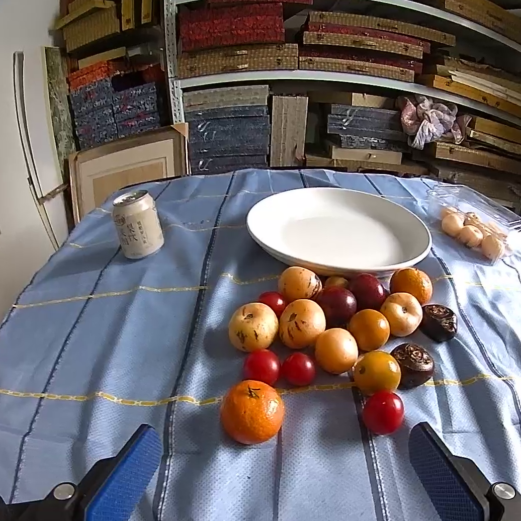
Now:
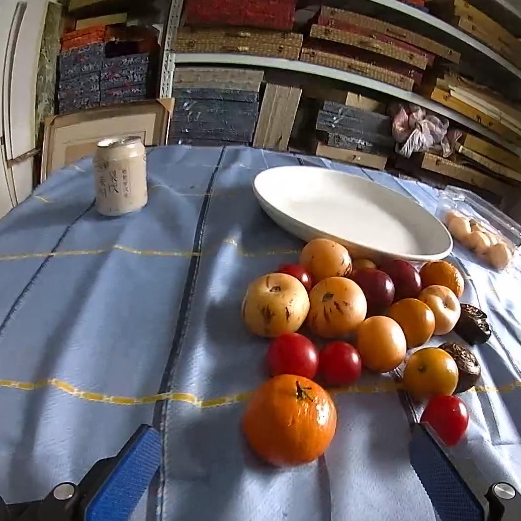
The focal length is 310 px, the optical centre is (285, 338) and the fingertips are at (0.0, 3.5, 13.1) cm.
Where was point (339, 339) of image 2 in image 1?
[301, 349]
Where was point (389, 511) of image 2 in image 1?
[329, 481]
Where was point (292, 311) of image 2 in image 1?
[260, 333]
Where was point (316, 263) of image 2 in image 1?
[287, 289]
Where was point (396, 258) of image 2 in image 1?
[361, 273]
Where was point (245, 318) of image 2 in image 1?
[230, 339]
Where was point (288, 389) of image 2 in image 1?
[243, 391]
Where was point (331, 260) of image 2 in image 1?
[299, 285]
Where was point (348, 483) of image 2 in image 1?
[296, 457]
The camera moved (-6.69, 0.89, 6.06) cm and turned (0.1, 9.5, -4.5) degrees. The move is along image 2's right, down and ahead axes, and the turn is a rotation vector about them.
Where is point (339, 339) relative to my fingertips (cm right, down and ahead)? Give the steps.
In image 1: (301, 349)
Lens distortion: small
Without the rotation = (301, 349) rotated by (-0.1, -9.5, 4.5) degrees = (249, 349)
Disparity in x = 249 - 339 = -90 px
Pixels from centre = 249 - 285 = -36 px
Depth = (focal length · move right - pixels from centre · move ahead) / disparity = (310 · (-6.69) - (-36) · 6.06) / (-90) = (-2073.9 - (-218.16)) / (-90) = -1855.74 / (-90) = 20.6 cm
Right of the camera = (x - centre x) · depth / focal length = (339 - 285) · 20.6 / 310 = 3.6 cm
Down from the camera = (y - centre y) · depth / focal length = (339 - 338) · 20.6 / 310 = 0.1 cm
Offset = (right, down, depth) - fingertips = (3.6, 0.1, 20.6) - (0.0, 3.5, 13.1) = (3.6, -3.4, 7.5) cm
Between the fingers? no
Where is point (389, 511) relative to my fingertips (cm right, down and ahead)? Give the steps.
In image 1: (329, 481)
Lens distortion: too large to triangulate
Depth by eye ≈ 14.2 cm
Right of the camera ≈ 5.6 cm
Down from the camera ≈ 9.4 cm
Offset = (right, down, depth) - fingertips = (5.6, 9.4, 14.2) - (0.0, 3.5, 13.1) = (5.6, 5.9, 1.1) cm
Between the fingers? no
